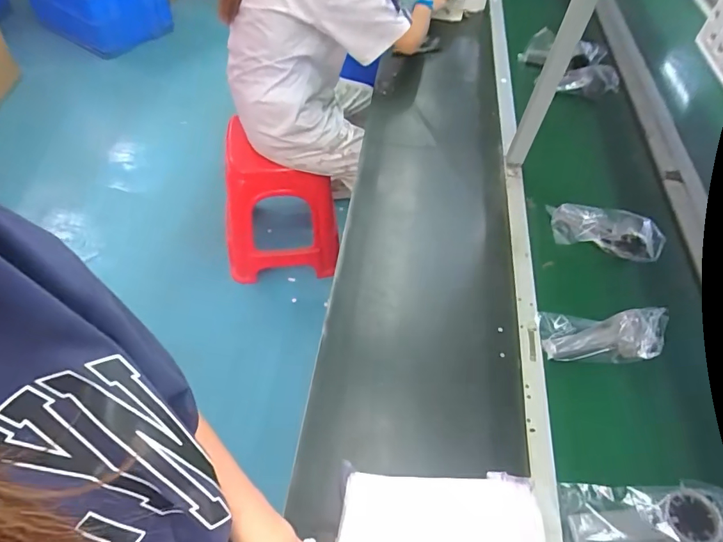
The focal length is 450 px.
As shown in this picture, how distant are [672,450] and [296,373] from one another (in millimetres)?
1110

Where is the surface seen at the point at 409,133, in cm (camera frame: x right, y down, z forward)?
(10.6, -30.1, 98.2)

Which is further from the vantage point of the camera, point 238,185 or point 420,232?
point 238,185

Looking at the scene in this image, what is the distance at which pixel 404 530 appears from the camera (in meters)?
0.54

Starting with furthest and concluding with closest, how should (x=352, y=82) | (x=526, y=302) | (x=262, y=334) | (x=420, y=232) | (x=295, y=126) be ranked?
(x=262, y=334)
(x=352, y=82)
(x=295, y=126)
(x=420, y=232)
(x=526, y=302)

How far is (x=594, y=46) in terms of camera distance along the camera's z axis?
3.508ft

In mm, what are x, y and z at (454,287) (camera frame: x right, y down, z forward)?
(156, 27, 751)

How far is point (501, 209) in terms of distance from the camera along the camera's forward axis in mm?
850

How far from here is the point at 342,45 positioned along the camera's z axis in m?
1.03

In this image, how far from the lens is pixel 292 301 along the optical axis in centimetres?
154.3

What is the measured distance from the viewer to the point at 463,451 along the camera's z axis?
1.931ft

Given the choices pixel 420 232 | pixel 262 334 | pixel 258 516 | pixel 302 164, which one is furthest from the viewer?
pixel 262 334

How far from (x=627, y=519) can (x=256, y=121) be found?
106.6 cm

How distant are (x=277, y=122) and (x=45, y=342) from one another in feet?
3.20

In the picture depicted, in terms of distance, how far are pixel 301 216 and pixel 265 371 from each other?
1.964 feet

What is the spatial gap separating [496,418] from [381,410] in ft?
0.53

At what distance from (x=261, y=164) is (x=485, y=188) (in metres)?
0.64

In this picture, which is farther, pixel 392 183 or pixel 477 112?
pixel 477 112

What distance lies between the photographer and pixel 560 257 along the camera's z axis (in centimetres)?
82.9

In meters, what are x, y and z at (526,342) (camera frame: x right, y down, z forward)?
(0.254, 0.110, 0.687)

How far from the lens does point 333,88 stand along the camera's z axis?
117.1 cm

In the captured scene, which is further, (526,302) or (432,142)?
(432,142)

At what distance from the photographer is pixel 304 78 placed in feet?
3.52
